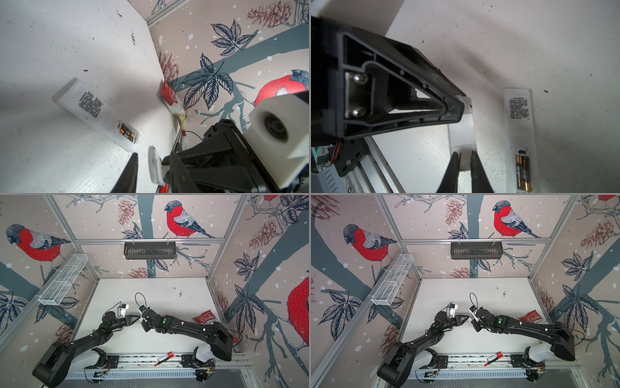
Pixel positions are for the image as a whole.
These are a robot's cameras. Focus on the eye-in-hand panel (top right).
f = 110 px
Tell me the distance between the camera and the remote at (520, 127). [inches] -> roughly 7.6 inches
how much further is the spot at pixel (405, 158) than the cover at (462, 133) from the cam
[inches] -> roughly 5.2 inches
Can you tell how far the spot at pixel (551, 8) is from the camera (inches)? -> roughly 10.6 inches
